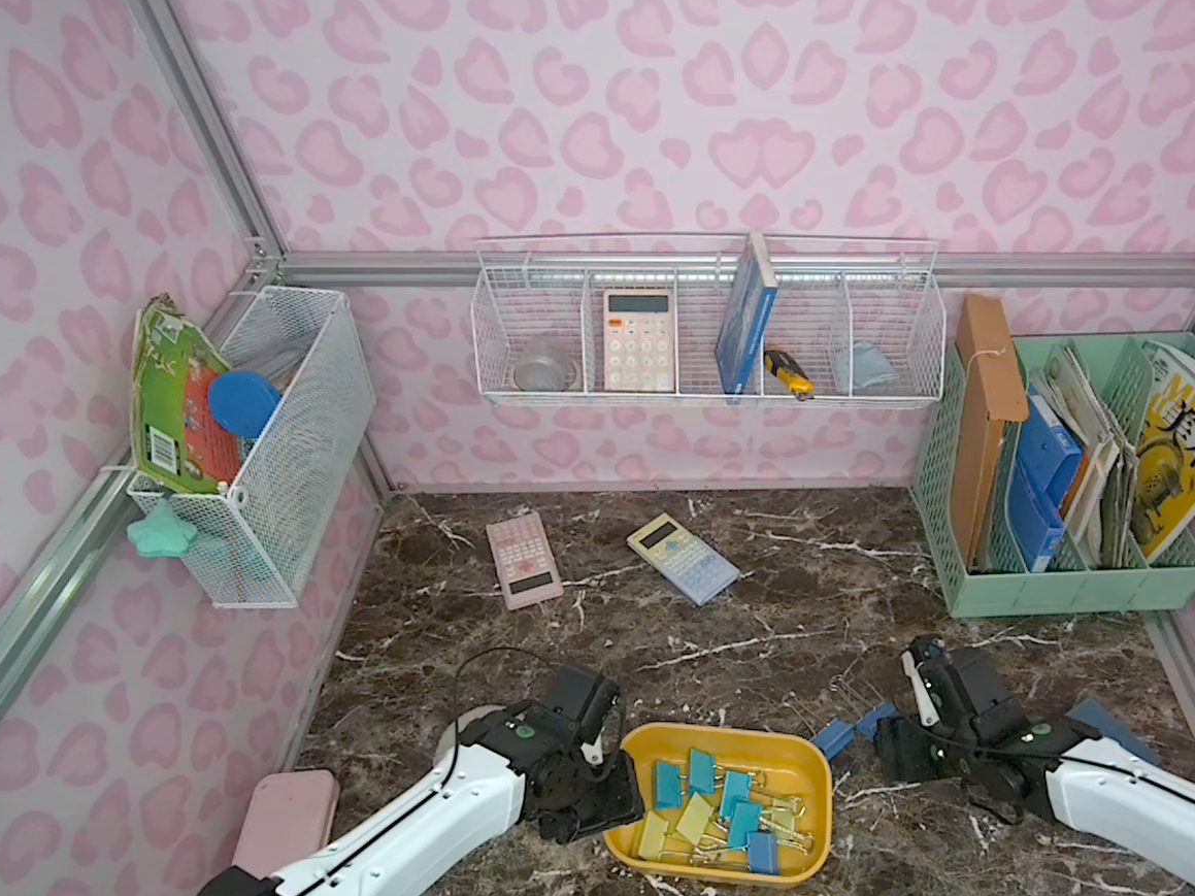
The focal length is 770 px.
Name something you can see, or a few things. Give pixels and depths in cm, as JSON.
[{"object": "yellow blue calculator", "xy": [701, 570], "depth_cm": 110.7}, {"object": "blue folder", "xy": [1044, 434], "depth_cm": 98.7}, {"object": "pink calculator in basket", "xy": [639, 344], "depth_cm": 96.0}, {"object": "clear tape roll in basket", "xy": [532, 372], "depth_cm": 98.3}, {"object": "blue round disc", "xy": [240, 401], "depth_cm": 76.9}, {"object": "green snack package", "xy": [176, 440], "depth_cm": 70.8}]
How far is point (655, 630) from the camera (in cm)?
106.6
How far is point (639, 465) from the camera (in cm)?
125.1
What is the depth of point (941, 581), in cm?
110.5
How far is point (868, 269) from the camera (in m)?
0.95
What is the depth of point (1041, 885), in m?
0.84
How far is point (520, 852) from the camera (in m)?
0.87
